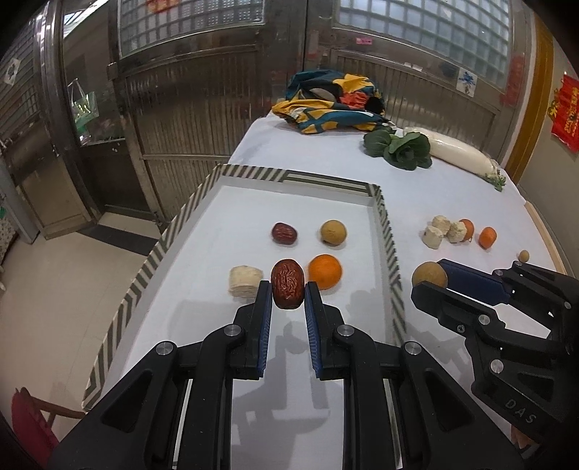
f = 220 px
If you extend the line from the pale sugarcane chunk through the brown longan beyond the brown longan, does it keep heading right or left horizontally?
Answer:
Right
If this camera image were flipped horizontally twice, which side of the pale sugarcane chunk would the brown longan be on: left or right?
Answer:
Right
To bring the striped tray at (384,217) to the middle of the view, should the image content be dragged left or right?
Answer:
Left
